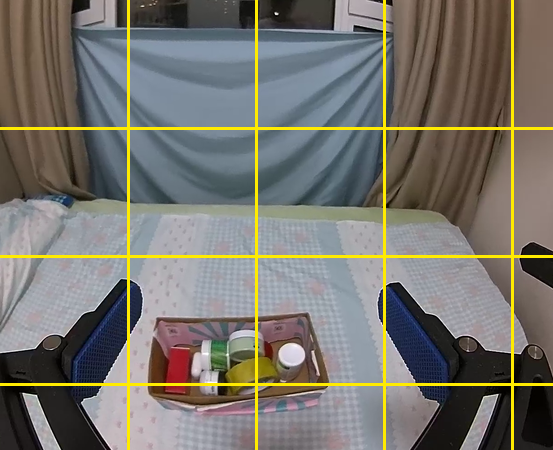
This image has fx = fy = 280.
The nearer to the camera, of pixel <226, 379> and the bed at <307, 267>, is pixel <226, 379>.
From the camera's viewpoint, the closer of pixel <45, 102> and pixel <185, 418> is pixel <185, 418>.
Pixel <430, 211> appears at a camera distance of 985 millimeters.
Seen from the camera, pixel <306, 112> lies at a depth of 993 millimeters.
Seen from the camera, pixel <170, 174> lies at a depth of 1148 millimeters.
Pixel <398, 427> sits 415 millimeters from the camera.
